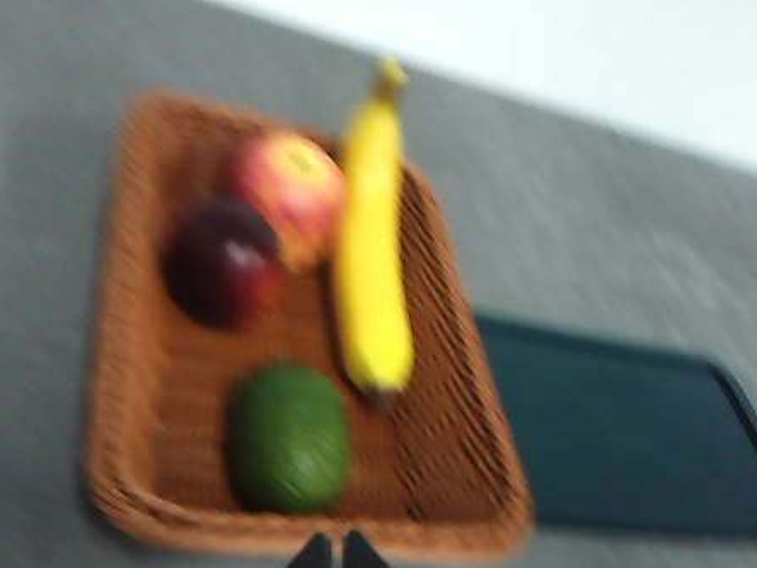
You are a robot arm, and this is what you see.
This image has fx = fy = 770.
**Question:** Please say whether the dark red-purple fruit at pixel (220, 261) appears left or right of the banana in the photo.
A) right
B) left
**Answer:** B

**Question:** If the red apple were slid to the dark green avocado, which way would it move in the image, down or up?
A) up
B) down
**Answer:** B

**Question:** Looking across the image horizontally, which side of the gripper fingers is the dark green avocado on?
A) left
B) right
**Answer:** A

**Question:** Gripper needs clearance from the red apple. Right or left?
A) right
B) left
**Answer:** A

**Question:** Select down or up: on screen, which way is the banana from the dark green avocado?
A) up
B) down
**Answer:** A

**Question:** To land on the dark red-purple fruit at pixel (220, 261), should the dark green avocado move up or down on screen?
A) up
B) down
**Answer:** A

